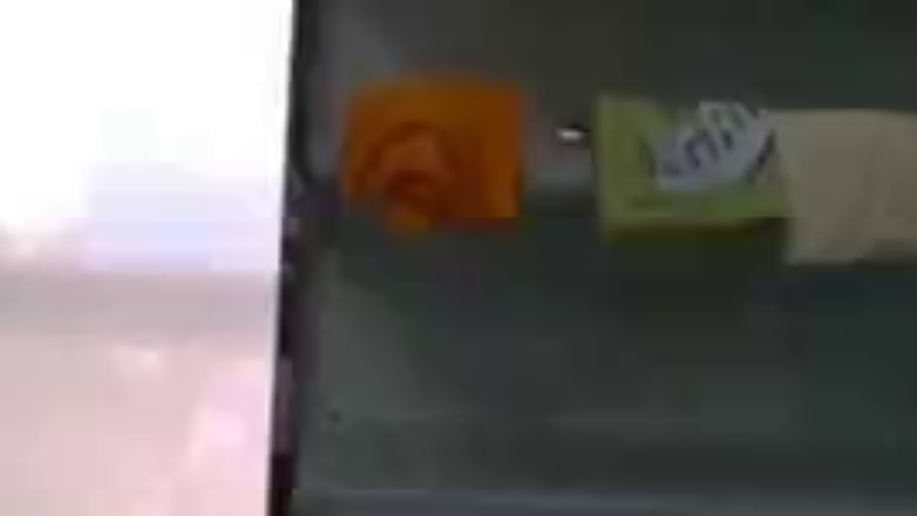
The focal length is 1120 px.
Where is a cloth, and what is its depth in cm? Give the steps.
Pixel: (867, 164)
Edges: (867, 113), (867, 259)
Apparent size = 259 - 113 = 146 px
Physical size ≈ 15.4 cm
Distance from the camera = focal length × physical size / apparent size = 1120 × 15.4 / 146 = 118.1 cm
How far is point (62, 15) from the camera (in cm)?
172.7
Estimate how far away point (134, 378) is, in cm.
176.6
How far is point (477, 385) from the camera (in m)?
1.551
